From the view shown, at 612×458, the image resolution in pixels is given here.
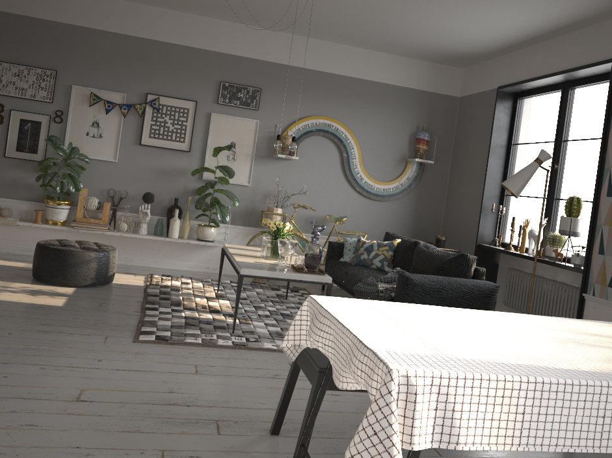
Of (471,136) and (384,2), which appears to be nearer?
(384,2)

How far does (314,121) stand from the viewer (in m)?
7.02

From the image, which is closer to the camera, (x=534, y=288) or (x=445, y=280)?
(x=445, y=280)

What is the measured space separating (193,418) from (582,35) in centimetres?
480

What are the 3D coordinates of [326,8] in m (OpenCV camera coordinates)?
(0.21, -2.24, 5.69)

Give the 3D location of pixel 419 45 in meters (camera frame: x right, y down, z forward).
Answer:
(1.33, -2.15, 6.59)

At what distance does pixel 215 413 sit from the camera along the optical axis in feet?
9.58

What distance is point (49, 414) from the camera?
8.70 ft

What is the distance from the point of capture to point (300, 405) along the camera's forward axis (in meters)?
3.18

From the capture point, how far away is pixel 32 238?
6.46m

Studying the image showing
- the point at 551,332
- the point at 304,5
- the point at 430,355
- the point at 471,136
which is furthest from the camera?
the point at 471,136

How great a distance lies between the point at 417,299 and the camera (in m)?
4.61

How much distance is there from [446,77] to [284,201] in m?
2.68

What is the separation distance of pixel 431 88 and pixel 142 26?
12.0 ft

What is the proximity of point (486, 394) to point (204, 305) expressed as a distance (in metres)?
3.95

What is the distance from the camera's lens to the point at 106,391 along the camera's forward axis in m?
3.01

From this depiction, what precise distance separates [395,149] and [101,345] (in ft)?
15.5

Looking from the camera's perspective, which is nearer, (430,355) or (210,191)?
(430,355)

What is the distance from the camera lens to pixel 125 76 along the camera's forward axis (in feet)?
21.3

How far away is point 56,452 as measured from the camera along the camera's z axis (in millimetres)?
2338

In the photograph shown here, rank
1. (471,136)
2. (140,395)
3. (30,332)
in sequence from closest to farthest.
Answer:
(140,395) < (30,332) < (471,136)

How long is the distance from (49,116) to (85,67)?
69 cm

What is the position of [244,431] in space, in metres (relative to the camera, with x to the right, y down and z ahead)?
(-0.29, 0.94, 2.77)
